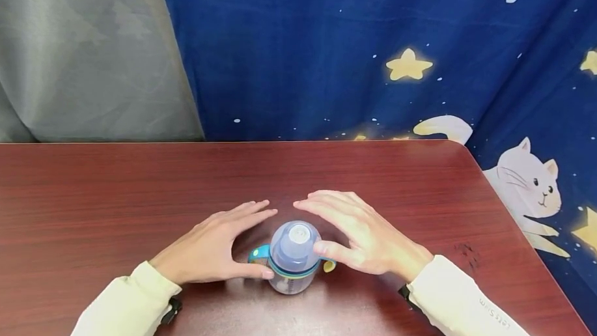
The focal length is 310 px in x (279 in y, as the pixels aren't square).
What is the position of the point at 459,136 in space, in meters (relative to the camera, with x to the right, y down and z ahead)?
(0.381, -0.083, 0.697)

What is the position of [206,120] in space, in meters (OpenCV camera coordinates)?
(-0.175, -0.101, 0.596)

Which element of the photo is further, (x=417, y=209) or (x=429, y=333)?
(x=417, y=209)

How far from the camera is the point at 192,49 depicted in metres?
0.468

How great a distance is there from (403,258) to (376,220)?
0.057 m

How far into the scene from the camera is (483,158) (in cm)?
66.0

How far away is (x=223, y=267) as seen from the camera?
0.390 metres

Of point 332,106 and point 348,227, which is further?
point 332,106

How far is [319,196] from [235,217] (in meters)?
0.117

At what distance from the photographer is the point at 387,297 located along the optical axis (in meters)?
0.470

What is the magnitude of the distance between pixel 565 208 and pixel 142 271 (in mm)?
625

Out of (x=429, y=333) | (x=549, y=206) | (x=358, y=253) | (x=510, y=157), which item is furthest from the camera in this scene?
(x=510, y=157)

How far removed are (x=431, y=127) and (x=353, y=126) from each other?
18.3 centimetres

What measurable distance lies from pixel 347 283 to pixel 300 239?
0.585ft

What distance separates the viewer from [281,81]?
1.738 ft

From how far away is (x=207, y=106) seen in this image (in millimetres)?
568

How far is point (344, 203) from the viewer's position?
39.6cm

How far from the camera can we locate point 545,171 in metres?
0.502

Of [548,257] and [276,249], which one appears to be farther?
[548,257]

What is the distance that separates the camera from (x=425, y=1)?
42.9cm

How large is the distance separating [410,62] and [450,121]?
0.219 m

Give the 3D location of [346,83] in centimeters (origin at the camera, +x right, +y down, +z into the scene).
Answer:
(8.8, -17.1, 54.8)

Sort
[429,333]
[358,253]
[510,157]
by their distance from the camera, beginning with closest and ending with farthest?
[358,253] < [429,333] < [510,157]
